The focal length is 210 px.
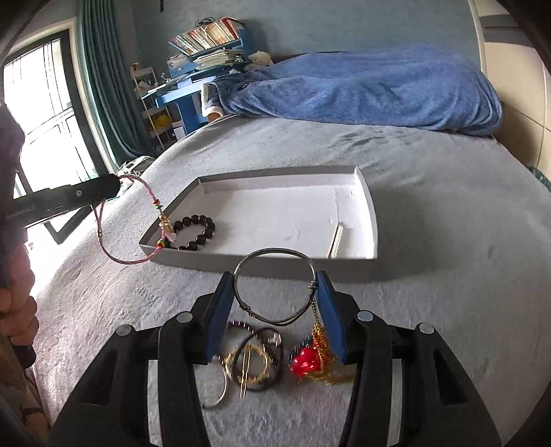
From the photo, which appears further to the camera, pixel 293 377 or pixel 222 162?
pixel 222 162

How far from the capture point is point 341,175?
0.318m

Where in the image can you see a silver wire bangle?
[275,285]

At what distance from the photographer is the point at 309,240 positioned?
0.821ft

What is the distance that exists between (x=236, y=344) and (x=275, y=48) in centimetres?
178.3

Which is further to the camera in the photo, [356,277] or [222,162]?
[222,162]

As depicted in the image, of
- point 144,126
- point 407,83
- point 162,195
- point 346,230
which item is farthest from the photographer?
point 144,126

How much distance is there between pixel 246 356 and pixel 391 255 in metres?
0.182

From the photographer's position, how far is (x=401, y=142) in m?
0.462

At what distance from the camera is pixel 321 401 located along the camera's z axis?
0.380 feet

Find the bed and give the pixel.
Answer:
(447,220)

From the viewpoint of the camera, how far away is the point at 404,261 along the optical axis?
20.0cm

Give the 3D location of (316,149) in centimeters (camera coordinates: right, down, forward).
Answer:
(10.3, -17.8, 46.8)

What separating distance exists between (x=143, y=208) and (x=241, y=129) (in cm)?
52.4

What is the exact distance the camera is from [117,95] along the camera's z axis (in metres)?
1.244

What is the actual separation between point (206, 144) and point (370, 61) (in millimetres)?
835

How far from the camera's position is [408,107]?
57.6cm

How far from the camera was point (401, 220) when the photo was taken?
0.819 ft

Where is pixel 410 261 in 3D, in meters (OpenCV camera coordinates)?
(0.152, 0.039, 0.198)
